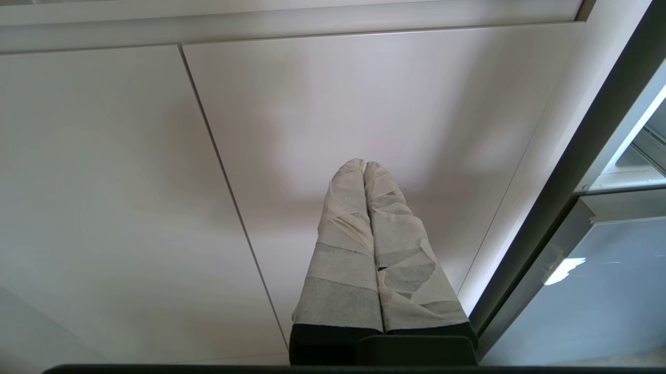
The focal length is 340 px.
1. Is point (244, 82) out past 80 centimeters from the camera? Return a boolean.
False
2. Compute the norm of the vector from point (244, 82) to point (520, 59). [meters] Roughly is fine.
0.33 meters
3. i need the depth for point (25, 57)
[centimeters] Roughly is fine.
36 centimeters
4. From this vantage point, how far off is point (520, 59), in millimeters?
412 millimeters
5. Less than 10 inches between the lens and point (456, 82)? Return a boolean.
False
